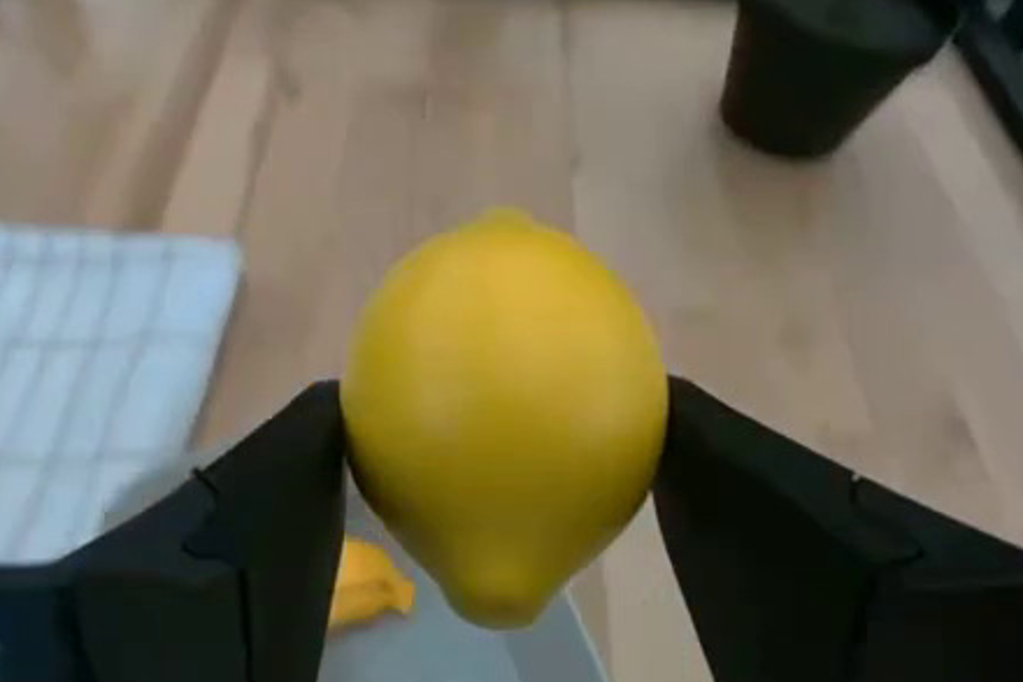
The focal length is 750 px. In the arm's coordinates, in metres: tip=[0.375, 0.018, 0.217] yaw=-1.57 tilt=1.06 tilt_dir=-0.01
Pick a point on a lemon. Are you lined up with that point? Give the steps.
Lemon: pixel (505, 415)
Where the gripper would land, going straight down: (498, 412)
Gap right in the picture ~ -0.003 m
Gap up in the picture ~ -0.015 m
Picture right, in the arm's axes = (cos(yaw), sin(yaw)) = (cos(-1.57), sin(-1.57)) = (0.001, -1.000)
Picture up, in the arm's axes = (-sin(yaw), cos(yaw)) = (1.000, 0.001)
Move = gap right * picture right + gap up * picture up = -0.003 * (0.001, -1.000) + (-0.015) * (1.000, 0.001) = (-0.015, 0.003) m
New position = tip + move = (0.375, 0.018) + (-0.015, 0.003) = (0.360, 0.021) m
Length of the move = sqrt((-0.015)**2 + 0.003**2) = 0.015 m
Lined up (within 0.02 m)? 0.015 < 0.02, so yes
